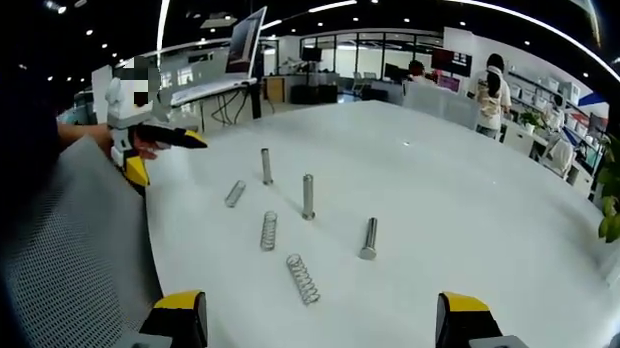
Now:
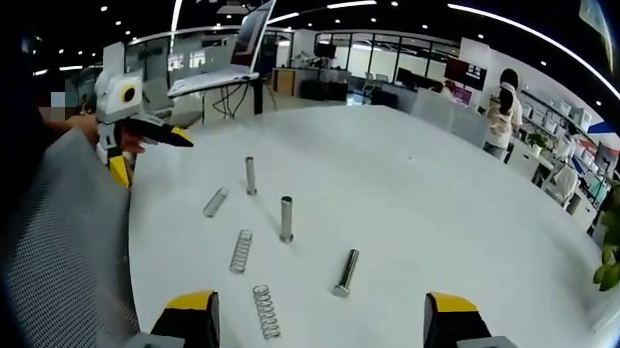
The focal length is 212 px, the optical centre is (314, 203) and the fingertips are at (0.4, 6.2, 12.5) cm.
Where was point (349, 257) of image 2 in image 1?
[370, 225]
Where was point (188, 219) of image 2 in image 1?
[210, 211]
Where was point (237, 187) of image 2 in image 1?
[253, 180]
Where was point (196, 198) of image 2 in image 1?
[215, 193]
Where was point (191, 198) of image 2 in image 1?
[210, 194]
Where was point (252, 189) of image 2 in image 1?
[268, 179]
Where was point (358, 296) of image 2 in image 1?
[383, 257]
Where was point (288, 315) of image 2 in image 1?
[323, 282]
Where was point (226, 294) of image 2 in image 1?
[258, 270]
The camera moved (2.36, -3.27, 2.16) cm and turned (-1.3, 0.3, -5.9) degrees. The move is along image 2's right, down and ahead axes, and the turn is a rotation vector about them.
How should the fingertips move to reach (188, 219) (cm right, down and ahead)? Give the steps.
Match in image 1: (210, 211)
Lens distortion: too large to triangulate
Depth by eye ≈ 25.4 cm
Right of the camera ≈ -17.3 cm
Down from the camera ≈ 2.2 cm
Offset = (right, down, depth) - fingertips = (-17.3, 2.2, 25.4) - (0.4, 6.2, 12.5) = (-17.7, -4.0, 12.9) cm
Between the fingers? no
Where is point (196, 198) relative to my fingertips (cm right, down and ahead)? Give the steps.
Match in image 1: (215, 193)
Lens distortion: too large to triangulate
Depth by eye ≈ 29.1 cm
Right of the camera ≈ -18.2 cm
Down from the camera ≈ -0.7 cm
Offset = (right, down, depth) - fingertips = (-18.2, -0.7, 29.1) - (0.4, 6.2, 12.5) = (-18.6, -6.9, 16.6) cm
Between the fingers? no
